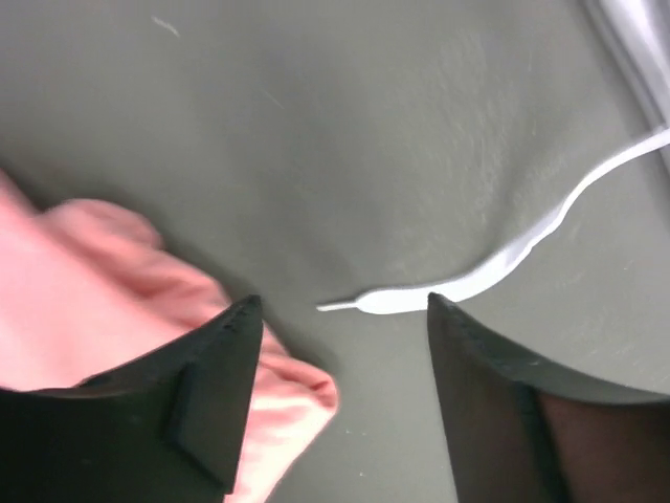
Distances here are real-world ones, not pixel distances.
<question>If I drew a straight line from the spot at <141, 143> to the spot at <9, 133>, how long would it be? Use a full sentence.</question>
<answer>The distance of the spot at <141, 143> from the spot at <9, 133> is about 5.2 cm.</answer>
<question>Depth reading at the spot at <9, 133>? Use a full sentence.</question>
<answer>The range from the camera to the spot at <9, 133> is 16.4 cm.</answer>
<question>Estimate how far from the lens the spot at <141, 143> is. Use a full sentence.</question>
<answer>The camera sees the spot at <141, 143> at a depth of 16.9 cm.</answer>
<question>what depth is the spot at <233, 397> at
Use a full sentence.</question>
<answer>The estimated depth of the spot at <233, 397> from the camera is 11.3 cm.</answer>
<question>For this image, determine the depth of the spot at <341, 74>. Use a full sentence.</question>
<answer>The picture puts the spot at <341, 74> at a depth of 16.9 cm.</answer>
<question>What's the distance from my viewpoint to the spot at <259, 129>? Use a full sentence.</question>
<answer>From where the picture was taken, the spot at <259, 129> is about 17.2 cm away.</answer>
